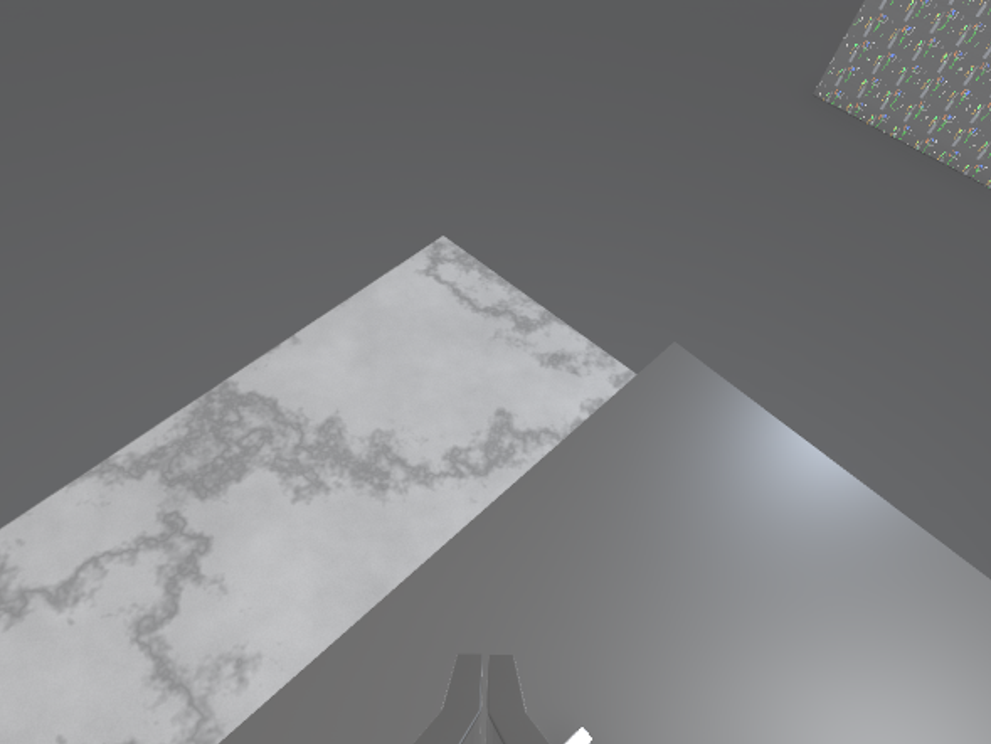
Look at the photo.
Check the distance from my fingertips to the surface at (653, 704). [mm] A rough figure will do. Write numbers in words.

One hundred ninety-nine millimetres.

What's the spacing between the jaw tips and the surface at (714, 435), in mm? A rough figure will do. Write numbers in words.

Two hundred ninety-two millimetres.

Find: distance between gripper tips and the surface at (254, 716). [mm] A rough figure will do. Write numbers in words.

One hundred eighty-eight millimetres.

